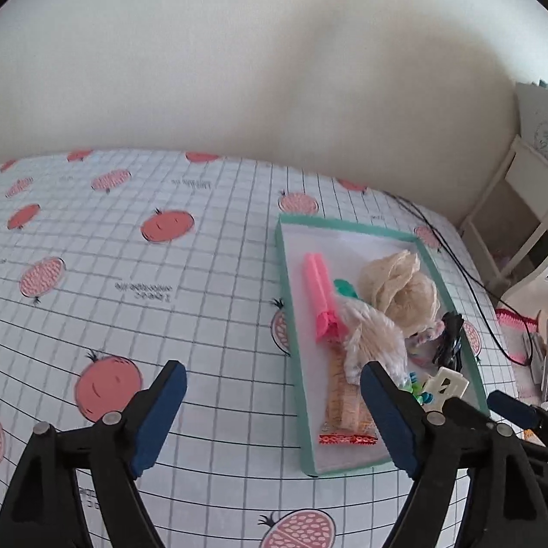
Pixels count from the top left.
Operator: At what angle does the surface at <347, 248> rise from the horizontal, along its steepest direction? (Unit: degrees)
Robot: 2°
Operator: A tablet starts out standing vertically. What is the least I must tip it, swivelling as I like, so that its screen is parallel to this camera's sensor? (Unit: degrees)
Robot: 49°
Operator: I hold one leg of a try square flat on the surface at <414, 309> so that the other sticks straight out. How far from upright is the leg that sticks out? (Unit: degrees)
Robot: 68°
